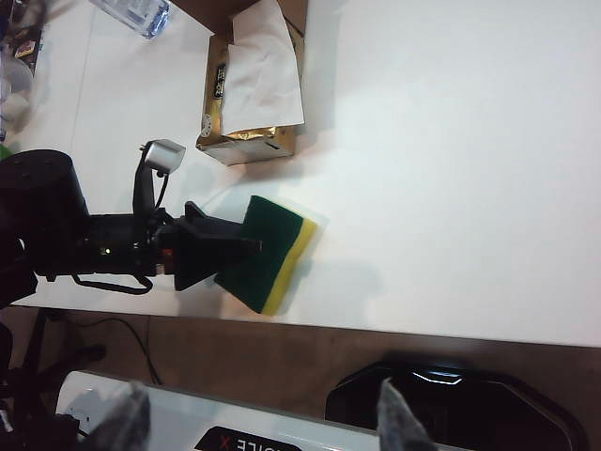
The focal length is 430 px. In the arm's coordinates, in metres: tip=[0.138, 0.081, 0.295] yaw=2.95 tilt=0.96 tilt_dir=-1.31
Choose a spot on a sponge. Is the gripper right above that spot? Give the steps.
Sponge: pixel (259, 281)
Where the gripper would land: (560, 355)
Gap right in the picture ≈ -0.203 m
Gap up in the picture ≈ 0.069 m
Picture right, in the arm's axes = (cos(yaw), sin(yaw)) = (cos(2.95), sin(2.95)) = (-0.982, 0.190)
Picture up, in the arm's axes = (-sin(yaw), cos(yaw)) = (-0.190, -0.982)
Move = gap right × picture right + gap up × picture up = -0.203 × (-0.982, 0.190) + 0.069 × (-0.190, -0.982) = (0.186, -0.106) m
Goal = tip + move = (0.138, 0.081) + (0.186, -0.106) = (0.324, -0.025) m
Length of the move = √(0.186² + (-0.106)²) = 0.214 m
Lined up (within 0.02 m)? 0.214 ≥ 0.02, so no
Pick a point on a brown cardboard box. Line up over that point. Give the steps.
Brown cardboard box: pixel (245, 146)
Where the gripper would land: (560, 355)
Gap right in the picture ≈ -0.215 m
Gap up in the picture ≈ 0.209 m
Picture right, in the arm's axes = (cos(yaw), sin(yaw)) = (cos(2.95), sin(2.95)) = (-0.982, 0.190)
Picture up, in the arm's axes = (-sin(yaw), cos(yaw)) = (-0.190, -0.982)
Move = gap right × picture right + gap up × picture up = -0.215 × (-0.982, 0.190) + 0.209 × (-0.190, -0.982) = (0.171, -0.246) m
Goal = tip + move = (0.138, 0.081) + (0.171, -0.246) = (0.309, -0.165) m
Length of the move = √(0.171² + (-0.246)²) = 0.300 m
Lined up before the move (within 0.02 m)? 0.300 ≥ 0.02, so no
